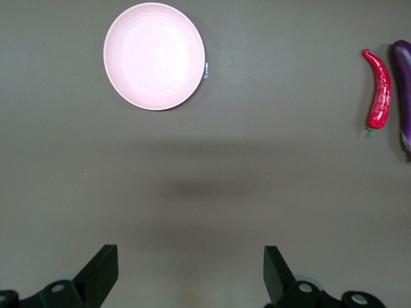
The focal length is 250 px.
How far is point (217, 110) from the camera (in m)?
0.526
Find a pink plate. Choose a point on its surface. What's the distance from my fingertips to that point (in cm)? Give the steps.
Where the fingertips would meet: at (192, 250), depth ~ 16.4 cm
Pink plate: at (154, 56), depth ~ 50.1 cm
Ahead = object depth - fingertip depth = 50.1 - 16.4 = 33.7 cm
Right of the fingertips ~ -9.7 cm
Down from the fingertips ~ -26.5 cm
Distance = sqrt(ahead**2 + right**2 + down**2) = sqrt(33.7**2 + (-9.7)**2 + (-26.5)**2) = 44.0 cm
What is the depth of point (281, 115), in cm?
52.4
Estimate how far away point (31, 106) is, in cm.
53.8
